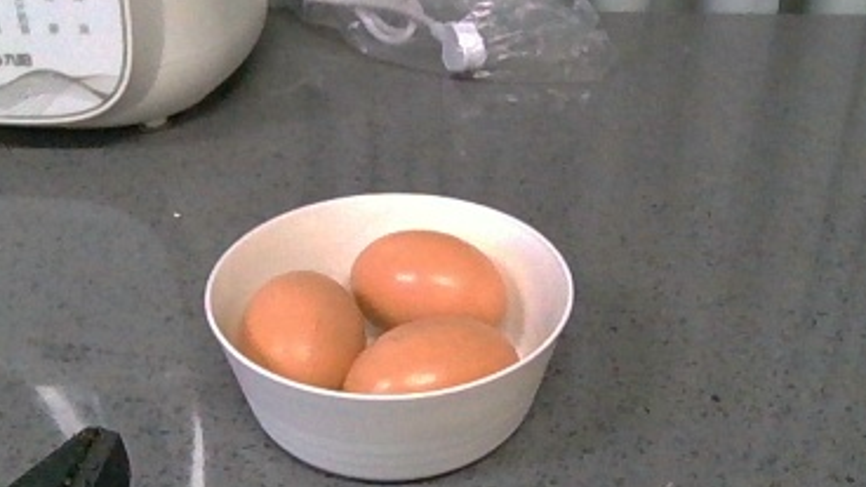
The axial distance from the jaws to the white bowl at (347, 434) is 5.1 inches.
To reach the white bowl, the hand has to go left.
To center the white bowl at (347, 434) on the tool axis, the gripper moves 1.1 inches to the left and 4.4 inches down.
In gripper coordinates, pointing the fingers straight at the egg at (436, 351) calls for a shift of 0.1 inches to the left and 3.8 inches down.
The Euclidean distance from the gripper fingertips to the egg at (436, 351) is 7.0 inches.
